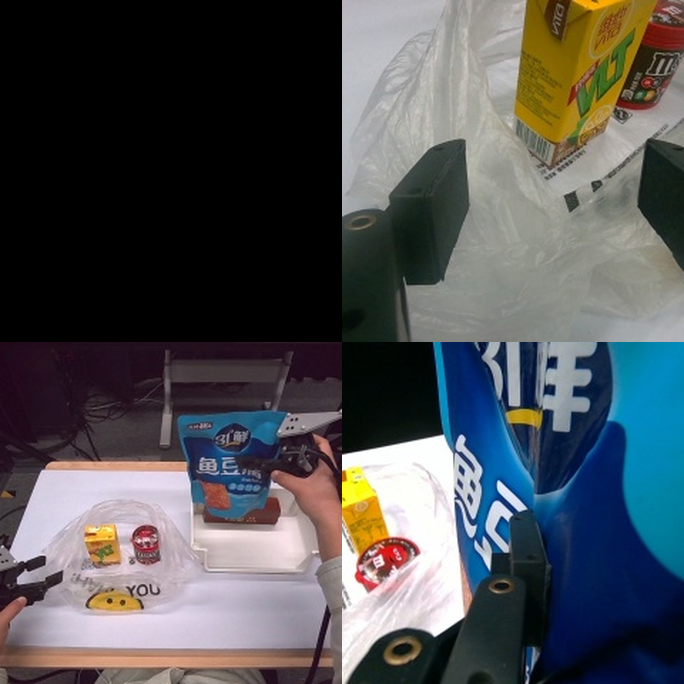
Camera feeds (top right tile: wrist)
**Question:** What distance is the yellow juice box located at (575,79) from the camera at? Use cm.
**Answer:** 16.2cm, roughly.

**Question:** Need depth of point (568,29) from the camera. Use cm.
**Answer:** Close to 14.7cm.

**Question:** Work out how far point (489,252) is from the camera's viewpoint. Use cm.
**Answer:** That's 12.6cm.

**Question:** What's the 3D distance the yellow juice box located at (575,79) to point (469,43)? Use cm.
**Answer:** Around 6.2cm.

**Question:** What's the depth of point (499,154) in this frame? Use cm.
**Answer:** 15.4cm, roughly.

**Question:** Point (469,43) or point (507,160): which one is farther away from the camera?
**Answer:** It would be point (469,43).

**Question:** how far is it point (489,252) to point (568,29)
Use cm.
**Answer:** Approximately 11.0cm.

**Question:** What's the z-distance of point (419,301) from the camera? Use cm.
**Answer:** It's 14.0cm away.

